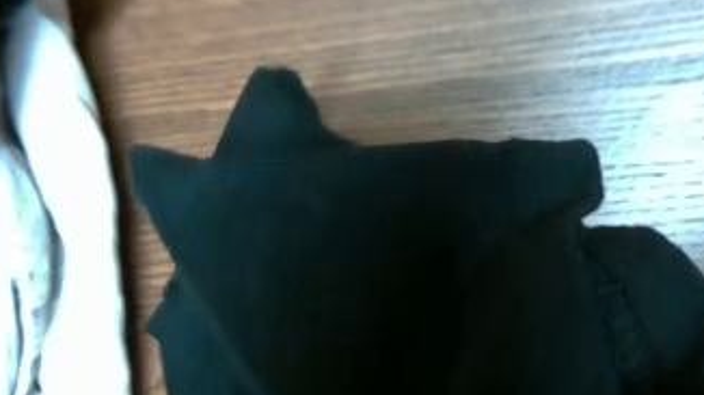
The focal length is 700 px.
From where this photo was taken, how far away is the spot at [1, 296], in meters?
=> Roughly 0.264 m.
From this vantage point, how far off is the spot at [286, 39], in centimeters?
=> Roughly 28.8 cm.
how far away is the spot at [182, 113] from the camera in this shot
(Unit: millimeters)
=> Roughly 300 mm.
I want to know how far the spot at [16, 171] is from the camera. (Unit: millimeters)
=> Roughly 267 mm.
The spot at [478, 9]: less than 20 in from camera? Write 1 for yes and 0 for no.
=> 1
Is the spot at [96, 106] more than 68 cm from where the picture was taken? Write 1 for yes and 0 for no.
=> 0
